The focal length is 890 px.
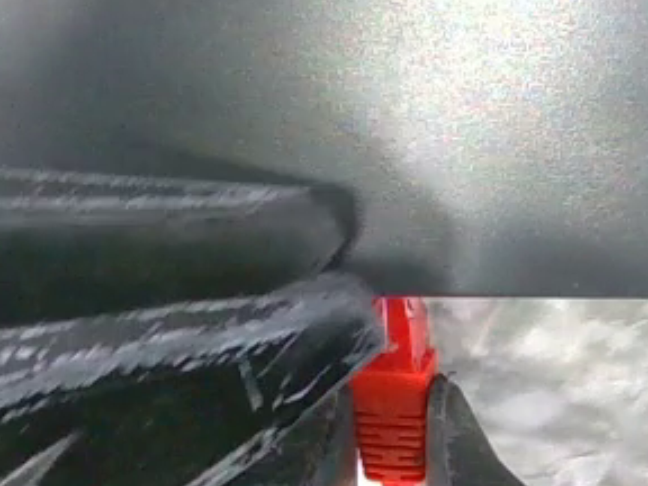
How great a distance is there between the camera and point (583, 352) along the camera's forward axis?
5.47 inches

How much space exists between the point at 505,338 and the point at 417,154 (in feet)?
0.136

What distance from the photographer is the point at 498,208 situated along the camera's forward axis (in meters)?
0.116

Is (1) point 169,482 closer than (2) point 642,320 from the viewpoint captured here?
Yes

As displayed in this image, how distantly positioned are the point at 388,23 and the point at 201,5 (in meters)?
0.025

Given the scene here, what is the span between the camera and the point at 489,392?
146mm

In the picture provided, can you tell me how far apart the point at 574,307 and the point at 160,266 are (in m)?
0.066

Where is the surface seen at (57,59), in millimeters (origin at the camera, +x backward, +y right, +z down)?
(-128, -36, -25)

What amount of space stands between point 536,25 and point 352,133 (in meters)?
0.028

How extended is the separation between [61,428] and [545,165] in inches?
2.57

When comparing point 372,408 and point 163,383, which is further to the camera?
point 372,408

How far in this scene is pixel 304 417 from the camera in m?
0.123

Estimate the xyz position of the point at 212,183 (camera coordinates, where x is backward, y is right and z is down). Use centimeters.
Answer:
(-11.8, -1.4, -0.8)

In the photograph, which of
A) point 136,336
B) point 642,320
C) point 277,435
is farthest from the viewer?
point 642,320

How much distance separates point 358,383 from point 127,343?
0.054 metres

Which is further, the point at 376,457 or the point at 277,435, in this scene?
the point at 376,457

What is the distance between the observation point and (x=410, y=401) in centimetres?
13.4

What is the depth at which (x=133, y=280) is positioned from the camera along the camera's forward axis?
109 millimetres

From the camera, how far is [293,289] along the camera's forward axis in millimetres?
119

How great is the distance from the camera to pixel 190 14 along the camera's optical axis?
0.121 m

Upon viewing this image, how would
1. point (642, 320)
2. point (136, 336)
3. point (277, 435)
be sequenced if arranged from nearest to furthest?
1. point (136, 336)
2. point (277, 435)
3. point (642, 320)

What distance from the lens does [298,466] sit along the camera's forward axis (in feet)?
0.339

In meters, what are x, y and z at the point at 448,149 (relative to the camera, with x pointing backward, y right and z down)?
(-0.116, 0.016, -0.012)
